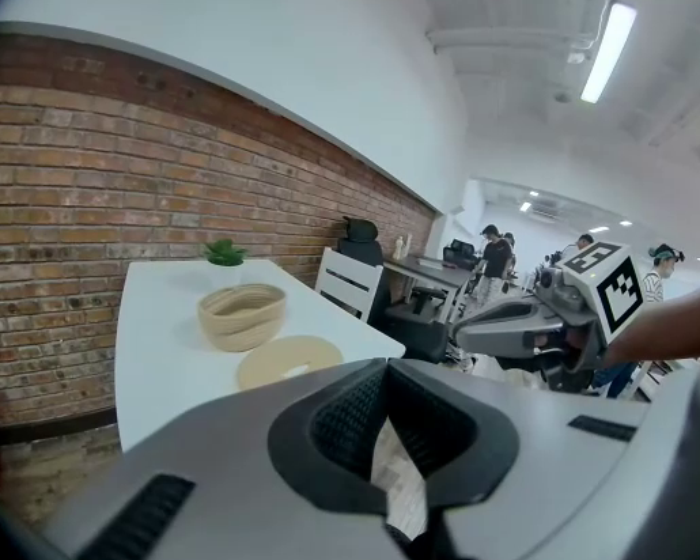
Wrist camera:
Q: What's the range from the camera to the box at x=241, y=316? Report lengths in meters. Digits only.
A: 0.402
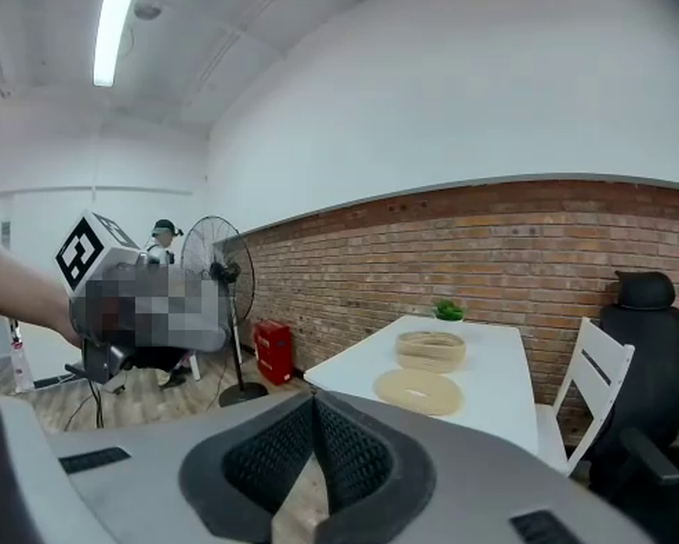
Q: What's the range from the camera to the box at x=429, y=350? Report lengths in meters. Digits only.
A: 0.577
